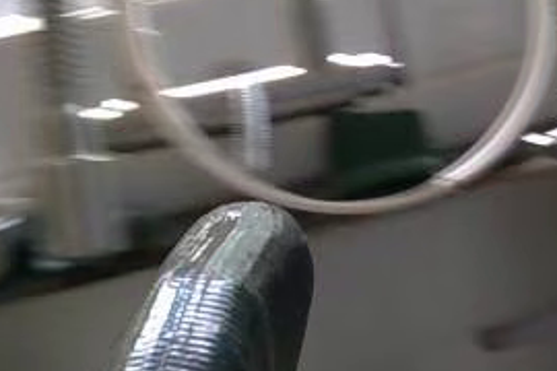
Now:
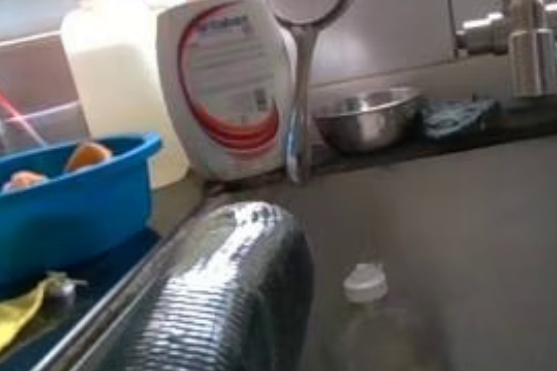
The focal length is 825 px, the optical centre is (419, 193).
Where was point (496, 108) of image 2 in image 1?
[138, 222]
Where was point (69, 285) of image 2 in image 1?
out of view
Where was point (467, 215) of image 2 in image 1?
hidden
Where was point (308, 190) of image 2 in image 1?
out of view
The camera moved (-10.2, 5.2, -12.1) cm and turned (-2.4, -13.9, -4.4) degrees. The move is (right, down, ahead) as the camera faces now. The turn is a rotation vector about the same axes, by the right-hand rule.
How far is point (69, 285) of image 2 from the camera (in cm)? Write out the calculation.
Match in image 1: out of view, so can't triangulate
Depth by eye ≈ 42.9 cm
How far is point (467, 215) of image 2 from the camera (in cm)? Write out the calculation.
Match in image 1: hidden, so can't triangulate
Depth by eye ≈ 62.0 cm
